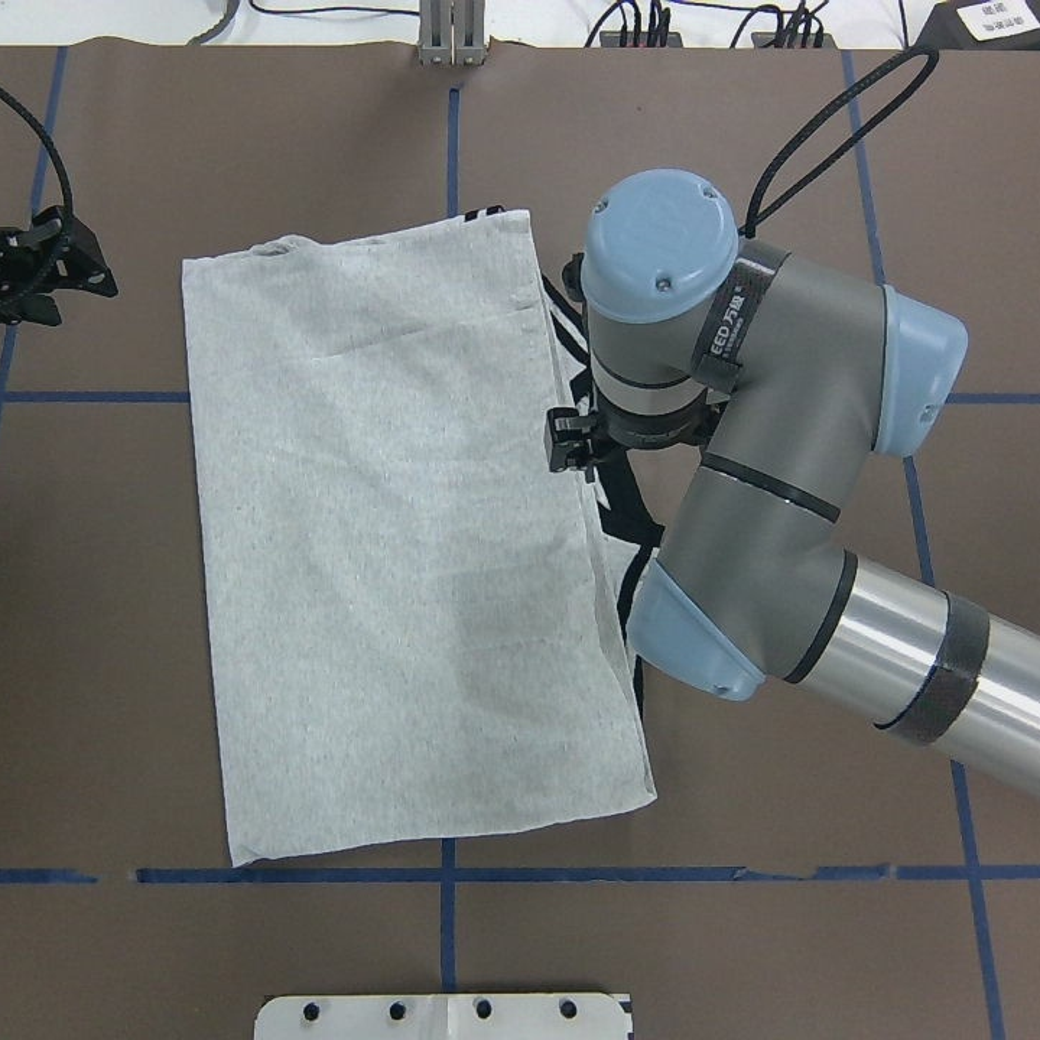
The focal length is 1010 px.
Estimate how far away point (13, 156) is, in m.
0.98
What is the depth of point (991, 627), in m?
0.49
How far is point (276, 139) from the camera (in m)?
0.99
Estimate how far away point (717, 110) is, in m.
1.02
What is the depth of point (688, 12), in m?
1.20
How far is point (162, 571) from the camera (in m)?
0.84
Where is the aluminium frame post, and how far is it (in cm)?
(449, 32), 99.3 cm
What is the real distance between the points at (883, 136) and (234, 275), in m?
0.65
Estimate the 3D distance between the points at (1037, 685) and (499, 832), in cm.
40.8
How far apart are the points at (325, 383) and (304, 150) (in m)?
0.26
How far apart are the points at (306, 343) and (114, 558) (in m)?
0.25
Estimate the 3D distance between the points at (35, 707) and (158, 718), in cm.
9.8
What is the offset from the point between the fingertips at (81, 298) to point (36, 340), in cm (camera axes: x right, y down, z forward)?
-10.9, 0.0, 17.4
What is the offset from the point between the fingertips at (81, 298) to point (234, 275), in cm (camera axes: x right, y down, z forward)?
6.8, -6.2, 18.6
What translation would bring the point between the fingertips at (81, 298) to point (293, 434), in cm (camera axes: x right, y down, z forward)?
13.0, 8.8, 14.1
